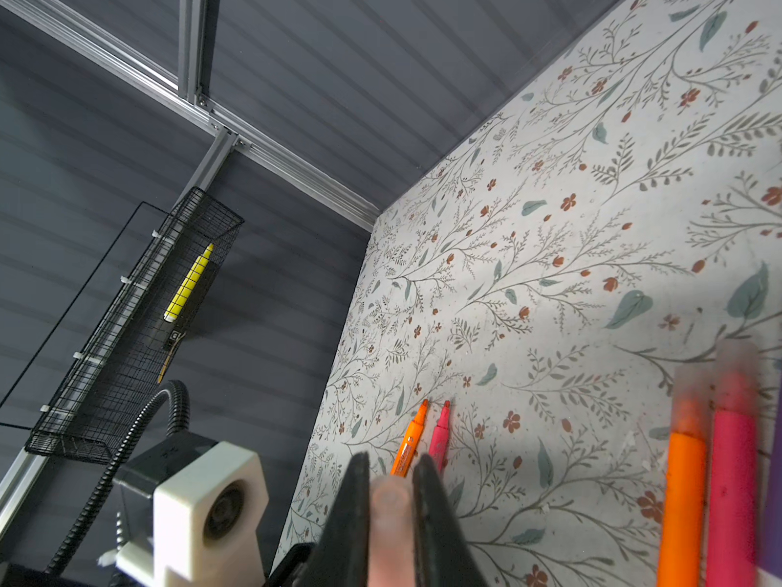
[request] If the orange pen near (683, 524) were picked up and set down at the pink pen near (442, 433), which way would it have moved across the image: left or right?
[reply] Left.
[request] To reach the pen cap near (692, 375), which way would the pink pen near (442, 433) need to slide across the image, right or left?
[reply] Right.
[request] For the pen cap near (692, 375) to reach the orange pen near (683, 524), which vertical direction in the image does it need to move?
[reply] Down.
